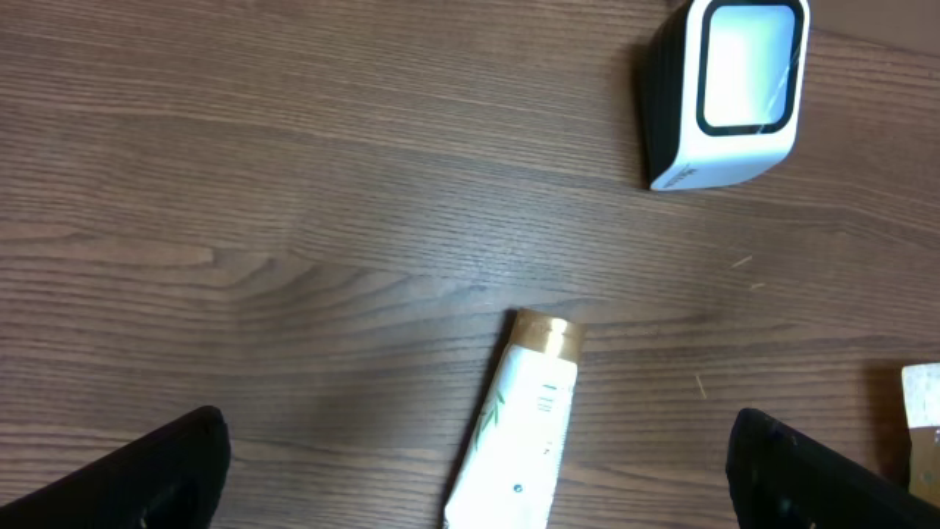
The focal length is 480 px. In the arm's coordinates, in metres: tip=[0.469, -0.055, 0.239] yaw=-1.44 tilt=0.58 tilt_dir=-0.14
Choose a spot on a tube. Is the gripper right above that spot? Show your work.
Tube: at (507, 478)
Going straight down, the gripper lands at: (409, 349)
Error right in the image ≈ 0.061 m
Error up in the image ≈ -0.079 m
Image right, in the arm's axes = (cos(yaw), sin(yaw)) = (cos(-1.44), sin(-1.44)) = (0.130, -0.991)
Image up, in the arm's axes = (-sin(yaw), cos(yaw)) = (0.991, 0.130)
Move = error right · image right + error up · image up = 0.061 · (0.130, -0.991) + (-0.079) · (0.991, 0.130) = (-0.070, -0.071) m
New position = tip + move = (0.469, -0.055) + (-0.070, -0.071) = (0.399, -0.126) m
Distance to move = √((-0.070)² + (-0.071)²) = 0.100 m
Lined up (within 0.02 m)? 0.100 ≥ 0.02, so no
